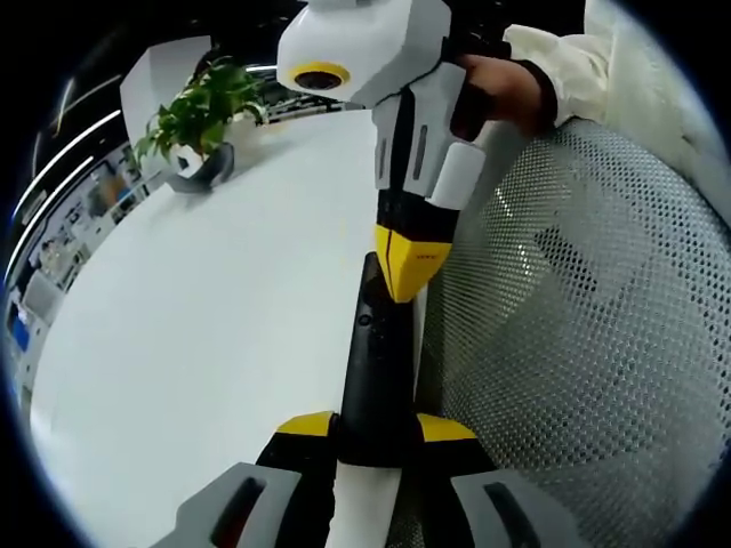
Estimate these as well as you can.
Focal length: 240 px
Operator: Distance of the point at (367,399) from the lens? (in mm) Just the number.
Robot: 108
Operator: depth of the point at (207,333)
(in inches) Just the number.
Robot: 6.5
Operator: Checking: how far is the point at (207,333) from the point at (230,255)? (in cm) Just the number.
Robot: 10.5
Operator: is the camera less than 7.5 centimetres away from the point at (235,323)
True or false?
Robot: false
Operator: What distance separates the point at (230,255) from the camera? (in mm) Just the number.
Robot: 233
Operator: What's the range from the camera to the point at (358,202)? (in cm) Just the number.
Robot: 28.1
